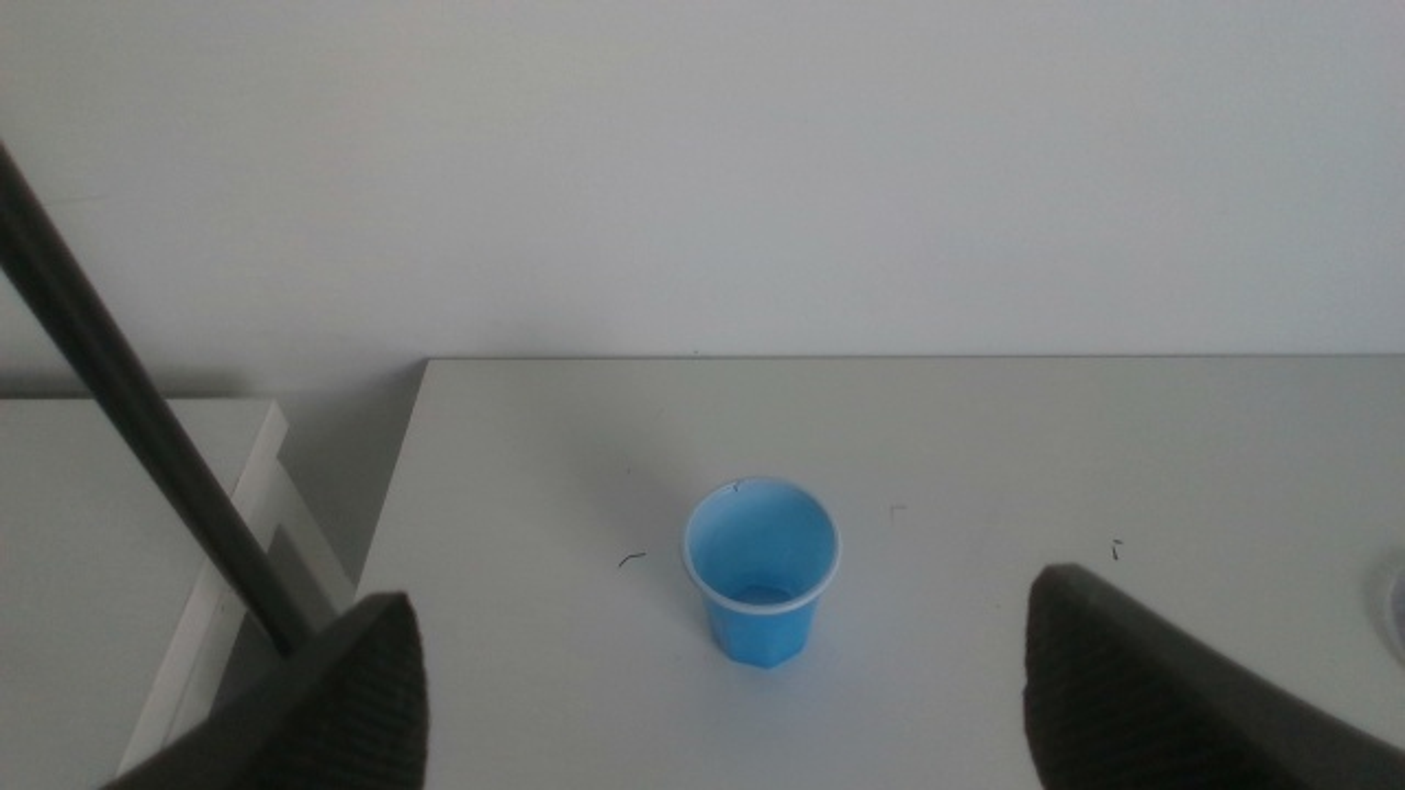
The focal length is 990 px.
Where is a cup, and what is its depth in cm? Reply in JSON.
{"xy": [760, 571], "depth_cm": 50.6}
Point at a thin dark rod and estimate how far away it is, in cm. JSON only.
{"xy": [124, 374], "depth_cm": 35.2}
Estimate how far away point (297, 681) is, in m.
0.093
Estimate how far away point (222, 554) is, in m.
0.420
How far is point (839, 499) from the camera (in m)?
0.559
